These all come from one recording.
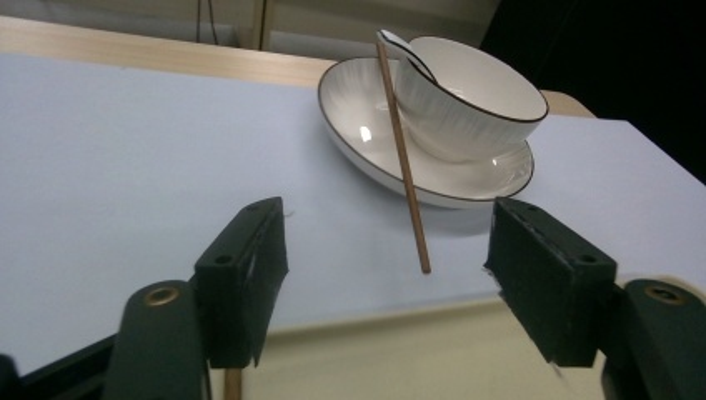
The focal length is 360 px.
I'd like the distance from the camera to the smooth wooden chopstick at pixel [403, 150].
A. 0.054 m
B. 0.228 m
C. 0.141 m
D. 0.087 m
B

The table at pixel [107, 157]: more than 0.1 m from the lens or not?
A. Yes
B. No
A

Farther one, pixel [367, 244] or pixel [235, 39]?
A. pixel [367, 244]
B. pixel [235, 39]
B

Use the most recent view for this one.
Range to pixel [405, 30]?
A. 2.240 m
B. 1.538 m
B

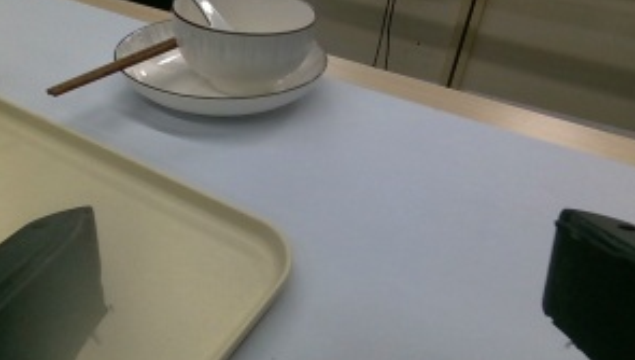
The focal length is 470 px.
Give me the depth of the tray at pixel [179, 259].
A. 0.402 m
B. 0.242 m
B

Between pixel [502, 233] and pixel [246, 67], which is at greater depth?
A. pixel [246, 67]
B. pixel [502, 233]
A

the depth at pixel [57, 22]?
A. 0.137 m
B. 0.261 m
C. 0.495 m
C

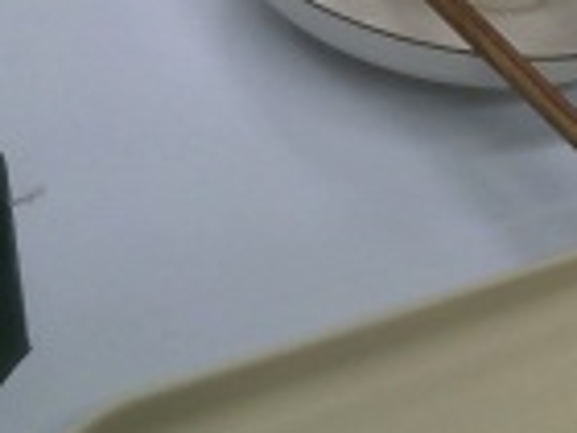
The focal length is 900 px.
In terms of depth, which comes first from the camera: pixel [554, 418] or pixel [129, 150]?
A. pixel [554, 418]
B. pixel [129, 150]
A

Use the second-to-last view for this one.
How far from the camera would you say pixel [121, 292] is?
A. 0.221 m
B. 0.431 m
A

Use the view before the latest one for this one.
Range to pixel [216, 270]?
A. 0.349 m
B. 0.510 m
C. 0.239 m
C

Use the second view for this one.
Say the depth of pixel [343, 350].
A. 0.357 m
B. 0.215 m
B

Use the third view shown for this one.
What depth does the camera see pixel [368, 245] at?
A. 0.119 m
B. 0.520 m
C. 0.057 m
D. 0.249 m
D

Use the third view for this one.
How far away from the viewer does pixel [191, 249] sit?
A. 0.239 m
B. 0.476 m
A

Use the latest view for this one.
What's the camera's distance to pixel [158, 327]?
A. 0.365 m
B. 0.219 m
B

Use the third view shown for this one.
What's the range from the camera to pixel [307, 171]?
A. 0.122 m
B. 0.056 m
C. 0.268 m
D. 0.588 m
C

